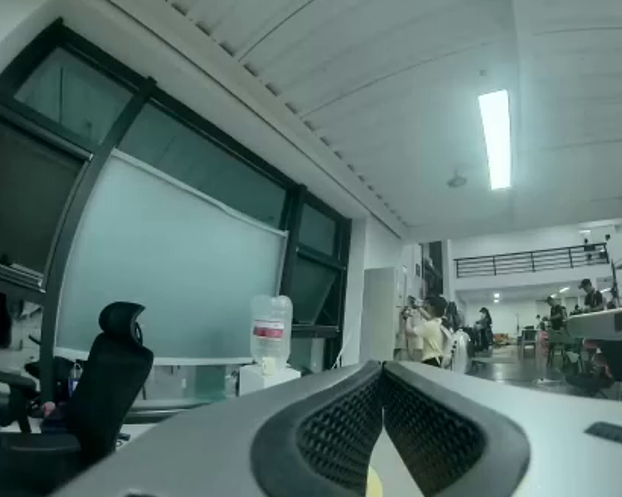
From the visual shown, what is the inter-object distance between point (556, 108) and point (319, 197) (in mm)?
2508

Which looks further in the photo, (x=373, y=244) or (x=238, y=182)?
(x=373, y=244)

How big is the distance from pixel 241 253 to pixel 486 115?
2.105 metres

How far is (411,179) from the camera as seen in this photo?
2.432 meters

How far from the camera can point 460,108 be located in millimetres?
1390

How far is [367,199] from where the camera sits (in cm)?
284.6

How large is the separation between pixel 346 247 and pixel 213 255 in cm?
168.4

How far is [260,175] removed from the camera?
7.369 ft

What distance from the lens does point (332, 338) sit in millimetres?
2642

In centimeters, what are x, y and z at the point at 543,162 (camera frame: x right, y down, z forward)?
(231.4, -93.9, 149.0)

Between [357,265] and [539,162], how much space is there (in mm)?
2408

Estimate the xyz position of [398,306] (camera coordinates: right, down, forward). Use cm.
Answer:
(95.1, 66.3, 237.0)

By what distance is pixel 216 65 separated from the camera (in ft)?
4.580

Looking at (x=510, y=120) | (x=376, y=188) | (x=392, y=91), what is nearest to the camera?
(x=510, y=120)

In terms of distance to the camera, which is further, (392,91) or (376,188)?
(376,188)

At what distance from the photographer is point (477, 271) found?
4.690 meters

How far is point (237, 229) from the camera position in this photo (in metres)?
1.951

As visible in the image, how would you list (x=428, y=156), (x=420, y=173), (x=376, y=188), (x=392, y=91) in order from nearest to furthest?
(x=392, y=91) → (x=428, y=156) → (x=420, y=173) → (x=376, y=188)

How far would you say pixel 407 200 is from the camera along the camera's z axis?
2899 millimetres

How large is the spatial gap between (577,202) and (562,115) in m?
1.779

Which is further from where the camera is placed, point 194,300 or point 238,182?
point 238,182

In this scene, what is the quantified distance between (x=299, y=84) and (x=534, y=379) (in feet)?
15.354

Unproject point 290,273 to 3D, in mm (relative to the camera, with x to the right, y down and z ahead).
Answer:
(-195, 234, 2190)
